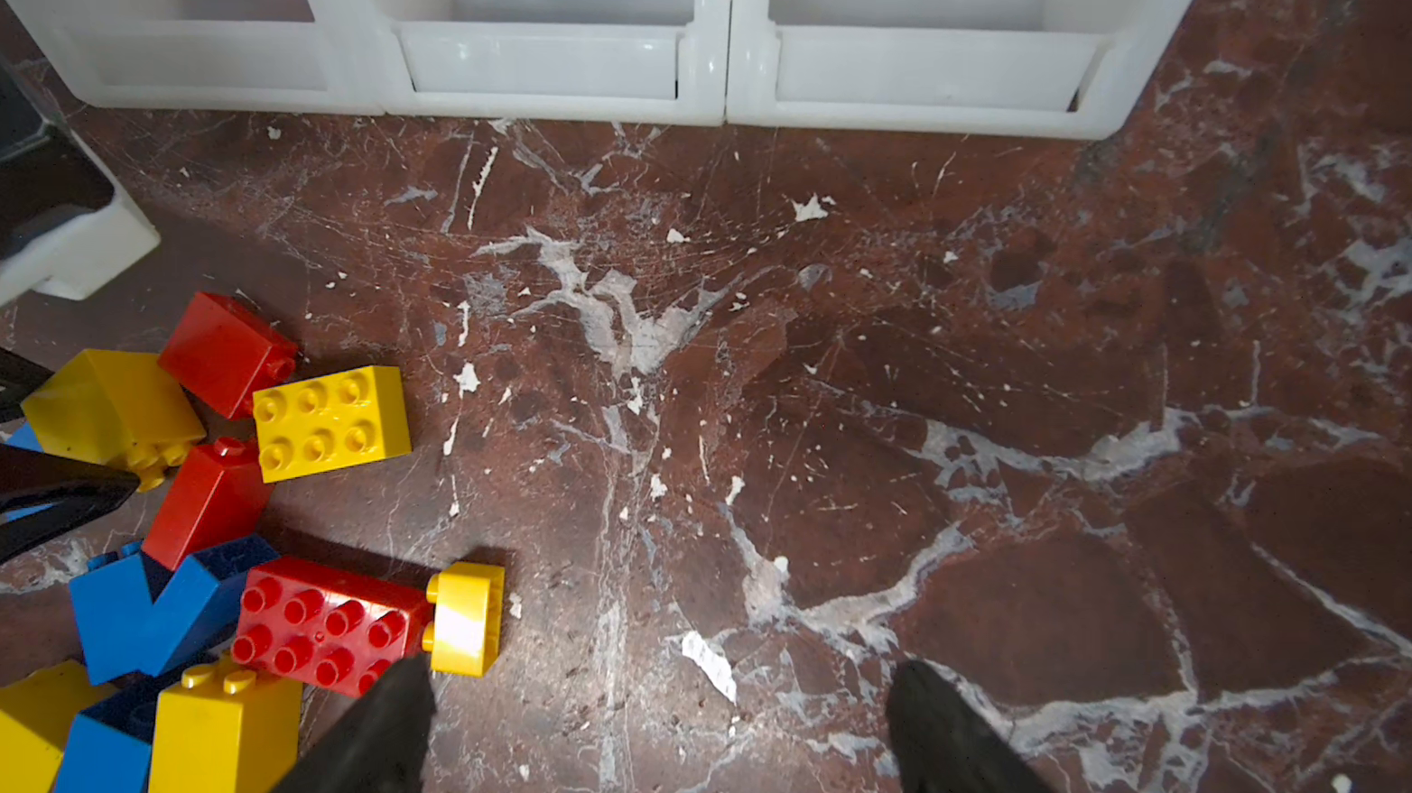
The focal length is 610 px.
Given a 1 cm finger opening, is the small yellow brick at (466, 588) too wide? Yes or no?
yes

Would moving the small yellow brick at (466, 588) left or right bring it to the horizontal centre of the image?
right

